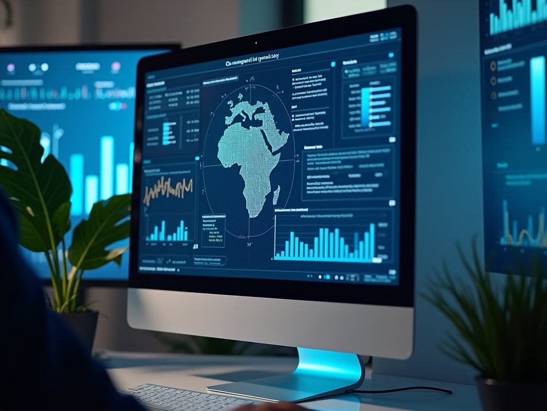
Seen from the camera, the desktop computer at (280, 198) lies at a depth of 114.0cm.
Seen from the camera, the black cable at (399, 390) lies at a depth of 116.0cm.
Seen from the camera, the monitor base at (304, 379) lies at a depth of 116.9cm.
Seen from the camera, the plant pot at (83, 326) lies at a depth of 136.7cm.
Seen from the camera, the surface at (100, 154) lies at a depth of 165.3cm.
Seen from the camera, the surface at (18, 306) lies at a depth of 75.5cm.
